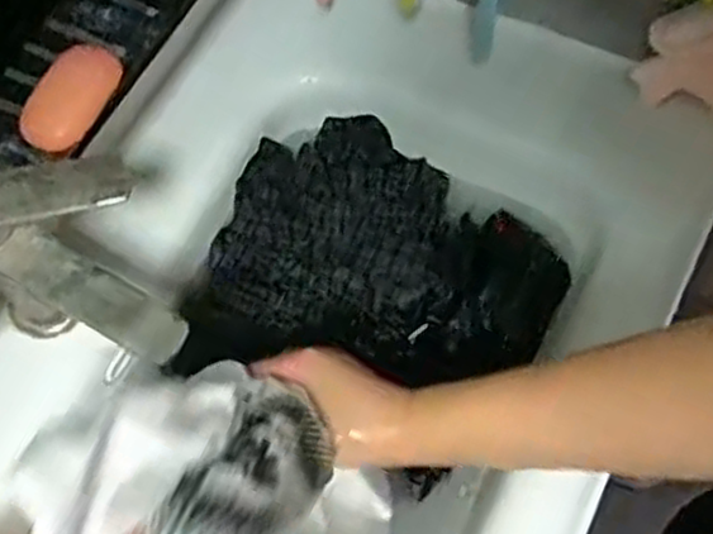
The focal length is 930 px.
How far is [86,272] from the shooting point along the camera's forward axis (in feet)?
1.92

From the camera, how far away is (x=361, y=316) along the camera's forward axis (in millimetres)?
751

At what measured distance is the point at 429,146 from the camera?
2.624 ft

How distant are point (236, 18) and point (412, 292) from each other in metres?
0.30

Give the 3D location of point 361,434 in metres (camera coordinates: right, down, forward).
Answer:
(0.003, 0.097, 0.535)

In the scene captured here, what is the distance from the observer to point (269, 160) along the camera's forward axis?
2.631ft

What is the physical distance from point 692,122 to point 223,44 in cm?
40.2

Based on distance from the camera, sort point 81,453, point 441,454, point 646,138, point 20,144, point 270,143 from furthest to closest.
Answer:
point 270,143 → point 646,138 → point 20,144 → point 441,454 → point 81,453

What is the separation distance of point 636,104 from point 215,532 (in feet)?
1.66

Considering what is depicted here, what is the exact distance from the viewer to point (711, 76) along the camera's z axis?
691mm

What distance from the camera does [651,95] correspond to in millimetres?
729

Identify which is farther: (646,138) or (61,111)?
(646,138)

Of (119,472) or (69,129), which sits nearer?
(119,472)

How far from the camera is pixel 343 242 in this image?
29.26 inches

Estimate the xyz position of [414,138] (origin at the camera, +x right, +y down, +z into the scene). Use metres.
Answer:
(0.050, -0.111, 0.802)

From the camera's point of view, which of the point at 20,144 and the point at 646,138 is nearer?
the point at 20,144

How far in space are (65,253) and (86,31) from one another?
17.4 cm

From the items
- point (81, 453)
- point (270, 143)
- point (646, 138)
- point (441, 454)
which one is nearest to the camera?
point (81, 453)

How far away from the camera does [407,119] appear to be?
797 millimetres

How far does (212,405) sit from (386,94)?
43.0 centimetres

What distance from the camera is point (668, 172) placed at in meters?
0.75

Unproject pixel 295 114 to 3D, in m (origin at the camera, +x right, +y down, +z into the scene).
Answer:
(-0.054, -0.136, 0.827)

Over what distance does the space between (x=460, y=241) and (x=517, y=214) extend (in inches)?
3.29
